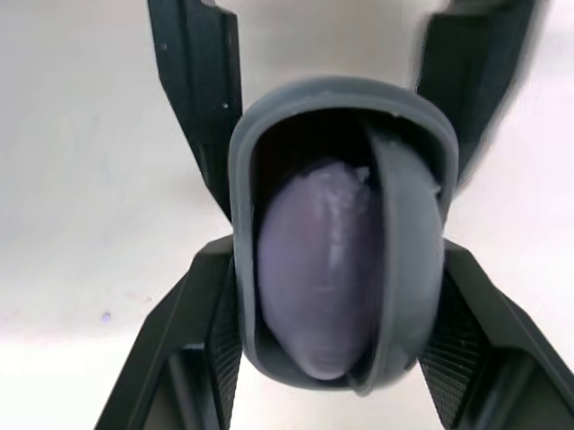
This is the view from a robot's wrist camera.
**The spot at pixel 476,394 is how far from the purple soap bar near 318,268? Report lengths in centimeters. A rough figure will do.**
4

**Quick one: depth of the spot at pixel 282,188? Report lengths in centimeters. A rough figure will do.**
6

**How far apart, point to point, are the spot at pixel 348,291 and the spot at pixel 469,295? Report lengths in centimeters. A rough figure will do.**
2

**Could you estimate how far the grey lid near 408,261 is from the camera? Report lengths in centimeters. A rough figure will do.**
6

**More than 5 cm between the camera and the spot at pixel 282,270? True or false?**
true

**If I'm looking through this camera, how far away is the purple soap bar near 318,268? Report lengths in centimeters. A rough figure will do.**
6

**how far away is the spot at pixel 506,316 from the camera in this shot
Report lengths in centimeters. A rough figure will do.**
6

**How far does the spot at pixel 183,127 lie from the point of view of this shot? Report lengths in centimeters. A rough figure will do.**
7

